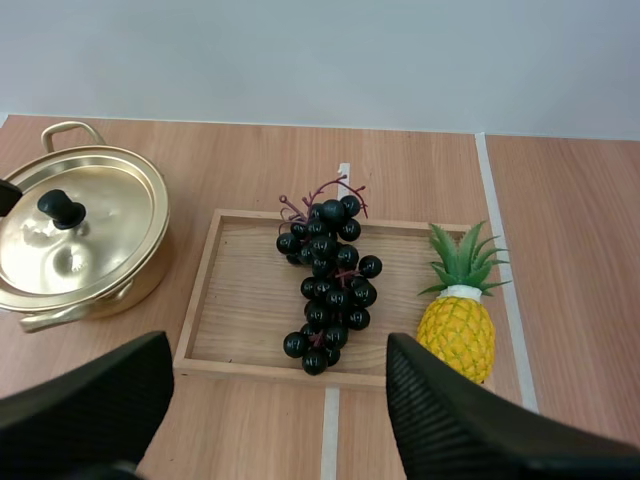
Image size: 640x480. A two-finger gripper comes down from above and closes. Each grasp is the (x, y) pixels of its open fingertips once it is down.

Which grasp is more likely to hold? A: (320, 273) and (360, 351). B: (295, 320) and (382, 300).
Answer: B

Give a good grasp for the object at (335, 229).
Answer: [[295, 314], [379, 290]]

